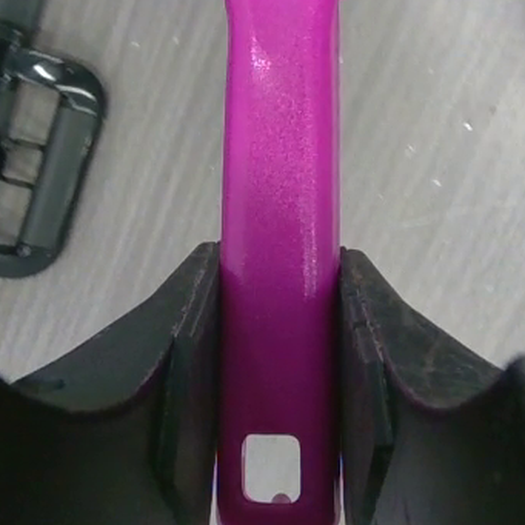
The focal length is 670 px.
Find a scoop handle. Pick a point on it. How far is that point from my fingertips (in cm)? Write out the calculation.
Where the fingertips would meet: at (276, 258), depth ≈ 14.9 cm
Scoop handle: at (280, 250), depth ≈ 12.1 cm
Forward = object depth - fingertip depth = 12.1 - 14.9 = -2.8 cm
Right of the fingertips ≈ 0.1 cm
Down from the fingertips ≈ -0.5 cm
Straight-line distance = √(forward² + right² + down²) = √((-2.8)² + 0.1² + (-0.5)²) = 2.8 cm
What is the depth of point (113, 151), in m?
0.40
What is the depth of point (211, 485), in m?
0.11
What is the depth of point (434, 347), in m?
0.09
